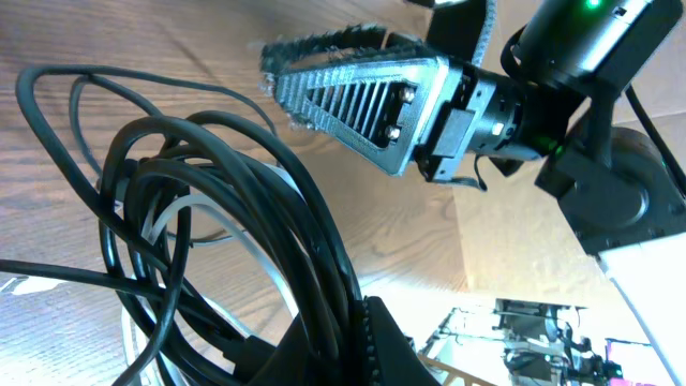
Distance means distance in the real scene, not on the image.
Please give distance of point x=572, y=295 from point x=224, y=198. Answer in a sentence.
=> That's roughly 949 millimetres.
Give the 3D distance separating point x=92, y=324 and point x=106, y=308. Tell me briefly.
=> Straight line: 15 millimetres.
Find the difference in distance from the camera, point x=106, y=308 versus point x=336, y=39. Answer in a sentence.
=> I'd say 103 millimetres.
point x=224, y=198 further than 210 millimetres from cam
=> No.
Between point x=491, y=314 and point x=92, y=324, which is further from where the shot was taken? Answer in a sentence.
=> It would be point x=491, y=314.
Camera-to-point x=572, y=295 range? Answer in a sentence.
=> I'd say 812 millimetres.
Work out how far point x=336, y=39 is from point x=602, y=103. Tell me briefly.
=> About 159 millimetres apart.
